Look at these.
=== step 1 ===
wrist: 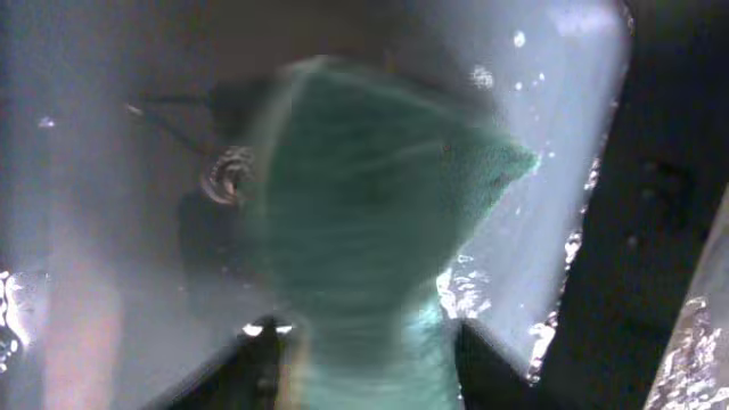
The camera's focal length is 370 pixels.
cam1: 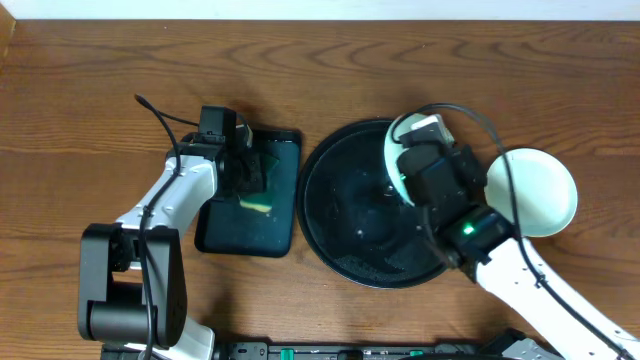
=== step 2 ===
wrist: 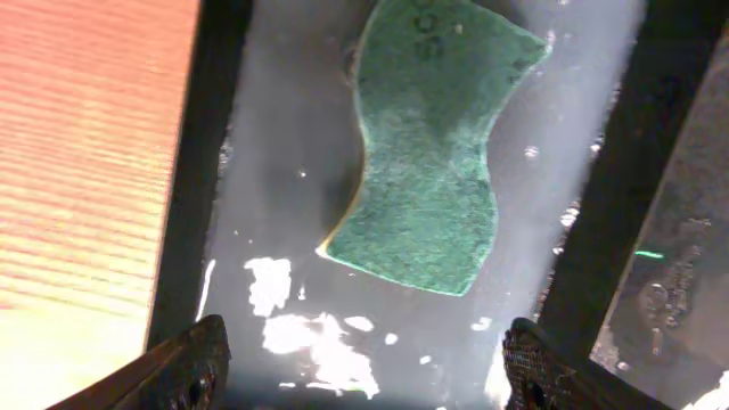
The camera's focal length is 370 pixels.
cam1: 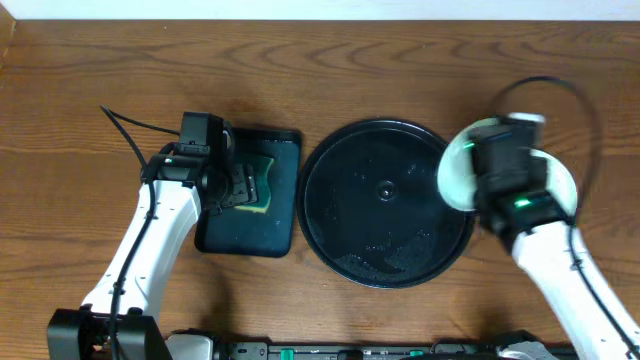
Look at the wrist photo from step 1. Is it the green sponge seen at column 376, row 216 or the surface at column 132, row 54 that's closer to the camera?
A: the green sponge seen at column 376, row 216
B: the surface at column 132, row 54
B

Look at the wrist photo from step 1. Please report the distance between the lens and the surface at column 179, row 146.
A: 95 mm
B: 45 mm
A

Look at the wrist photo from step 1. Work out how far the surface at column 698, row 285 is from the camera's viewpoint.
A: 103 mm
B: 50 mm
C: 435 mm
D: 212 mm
A

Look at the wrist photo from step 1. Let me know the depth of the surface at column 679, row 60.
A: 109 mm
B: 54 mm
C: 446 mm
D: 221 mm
A

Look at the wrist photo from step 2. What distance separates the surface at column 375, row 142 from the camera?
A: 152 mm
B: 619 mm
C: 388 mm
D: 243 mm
A

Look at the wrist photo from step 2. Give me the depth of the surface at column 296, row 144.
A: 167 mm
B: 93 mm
A

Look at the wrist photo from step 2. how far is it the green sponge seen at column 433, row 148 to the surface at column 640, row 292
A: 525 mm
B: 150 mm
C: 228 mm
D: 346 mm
B

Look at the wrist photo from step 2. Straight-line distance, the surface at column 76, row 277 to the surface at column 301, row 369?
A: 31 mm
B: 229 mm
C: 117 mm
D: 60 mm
C

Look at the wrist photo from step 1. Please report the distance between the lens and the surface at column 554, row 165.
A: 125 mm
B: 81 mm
A

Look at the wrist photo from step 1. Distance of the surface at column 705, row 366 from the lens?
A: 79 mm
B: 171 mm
B

